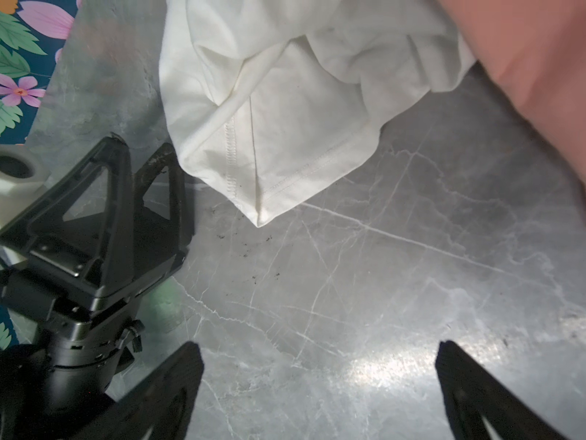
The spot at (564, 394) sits eleven centimetres from the camera.
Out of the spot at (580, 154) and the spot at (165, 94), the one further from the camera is the spot at (165, 94).
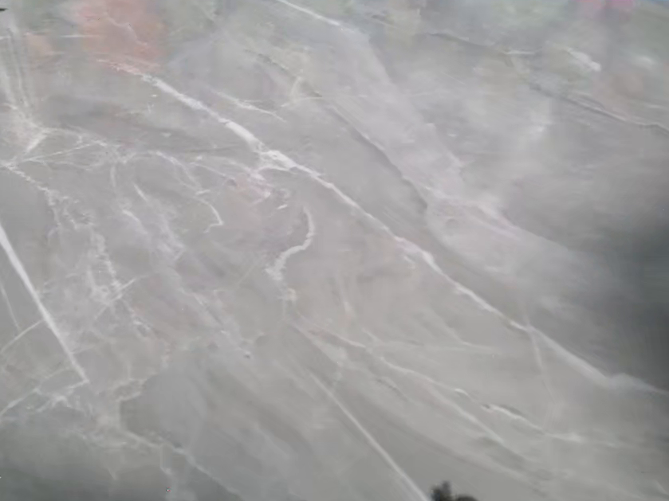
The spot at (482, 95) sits thirty-two centimetres from the camera.
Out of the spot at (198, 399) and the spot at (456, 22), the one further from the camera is the spot at (456, 22).
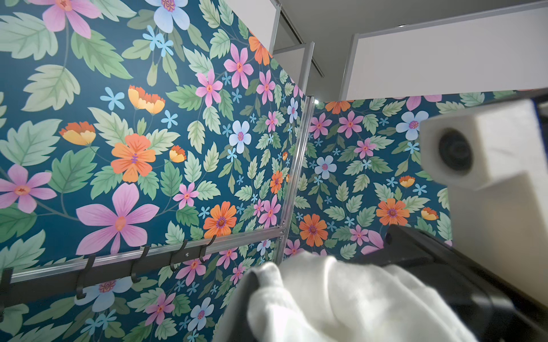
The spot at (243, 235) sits sixty centimetres from the camera.
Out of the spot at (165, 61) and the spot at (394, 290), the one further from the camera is the spot at (165, 61).
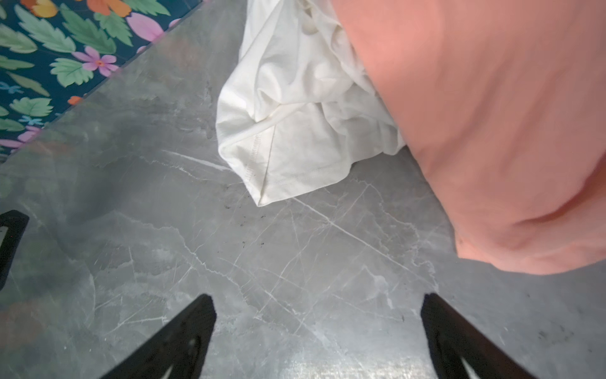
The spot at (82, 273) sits thirty-four centimetres from the camera.
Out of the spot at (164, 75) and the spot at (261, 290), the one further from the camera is the spot at (164, 75).
